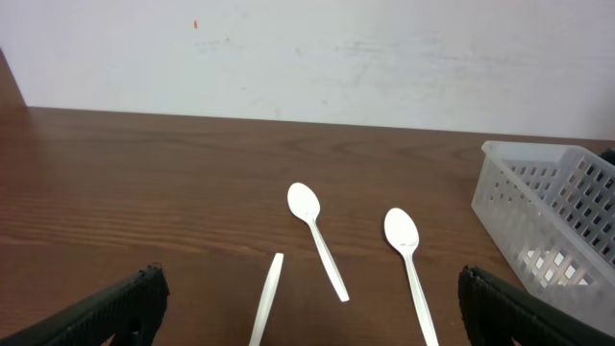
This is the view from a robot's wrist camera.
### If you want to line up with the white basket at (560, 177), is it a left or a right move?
right

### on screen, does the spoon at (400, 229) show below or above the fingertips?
above

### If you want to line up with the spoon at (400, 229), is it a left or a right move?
right

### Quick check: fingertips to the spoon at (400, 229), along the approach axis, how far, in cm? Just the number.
22

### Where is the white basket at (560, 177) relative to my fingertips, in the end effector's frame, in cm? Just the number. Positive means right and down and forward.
(31, 10, 27)

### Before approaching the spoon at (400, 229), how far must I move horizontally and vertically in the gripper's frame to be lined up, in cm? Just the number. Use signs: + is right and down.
(10, 14)

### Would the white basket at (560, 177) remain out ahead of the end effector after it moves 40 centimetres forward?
no

